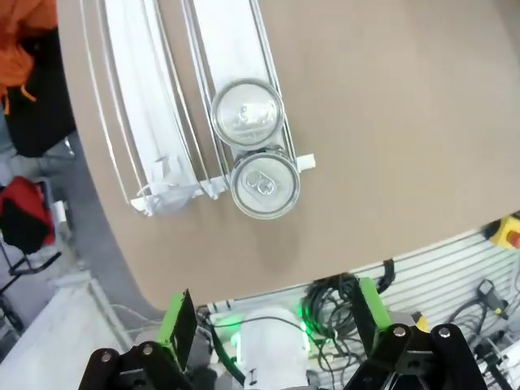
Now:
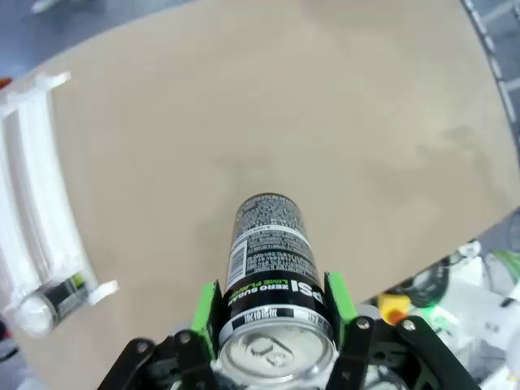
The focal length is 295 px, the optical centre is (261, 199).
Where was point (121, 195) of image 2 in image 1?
[338, 54]
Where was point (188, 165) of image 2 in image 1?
[413, 40]
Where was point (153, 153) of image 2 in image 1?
[377, 17]
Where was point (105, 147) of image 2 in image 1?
out of view
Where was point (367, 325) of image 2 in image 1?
on the gripper
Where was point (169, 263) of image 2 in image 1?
[382, 141]
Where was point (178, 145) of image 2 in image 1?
[403, 17]
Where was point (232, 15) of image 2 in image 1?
out of view
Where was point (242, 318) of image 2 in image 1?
moved
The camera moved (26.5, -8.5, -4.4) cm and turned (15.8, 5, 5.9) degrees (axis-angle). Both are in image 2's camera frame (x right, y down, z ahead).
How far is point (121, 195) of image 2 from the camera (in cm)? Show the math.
Same point in image 1: (338, 54)
Lens distortion: too large to triangulate
Depth by eye ≈ 41.9 cm
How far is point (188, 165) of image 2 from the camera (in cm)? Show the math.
Same point in image 1: (413, 40)
Lens distortion: too large to triangulate
Depth by eye ≈ 43.2 cm
